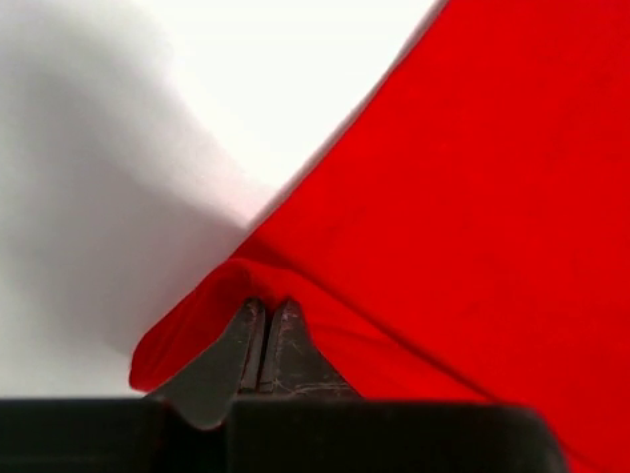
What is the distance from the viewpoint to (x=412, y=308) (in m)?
0.22

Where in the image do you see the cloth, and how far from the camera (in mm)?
(502, 168), 205 mm

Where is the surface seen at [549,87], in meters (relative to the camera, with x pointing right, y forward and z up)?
(0.087, 0.198, 0.055)

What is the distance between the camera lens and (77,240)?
174 millimetres

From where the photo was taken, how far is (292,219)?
0.19 metres

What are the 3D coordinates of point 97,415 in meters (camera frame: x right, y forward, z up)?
(-0.014, 0.033, -0.012)

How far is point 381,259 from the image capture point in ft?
0.68

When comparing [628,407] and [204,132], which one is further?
[628,407]

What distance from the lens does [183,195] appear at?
17.7 centimetres

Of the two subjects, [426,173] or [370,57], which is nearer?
[370,57]

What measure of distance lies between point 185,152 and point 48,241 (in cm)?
5.5

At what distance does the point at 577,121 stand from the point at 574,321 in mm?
92

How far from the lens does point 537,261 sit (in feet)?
0.74

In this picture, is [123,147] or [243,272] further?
[243,272]

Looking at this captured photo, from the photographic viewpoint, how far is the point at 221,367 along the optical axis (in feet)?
0.30

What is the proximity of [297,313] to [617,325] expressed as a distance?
190 millimetres

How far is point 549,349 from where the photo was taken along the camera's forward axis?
0.801 ft

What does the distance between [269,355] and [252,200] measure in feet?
0.30
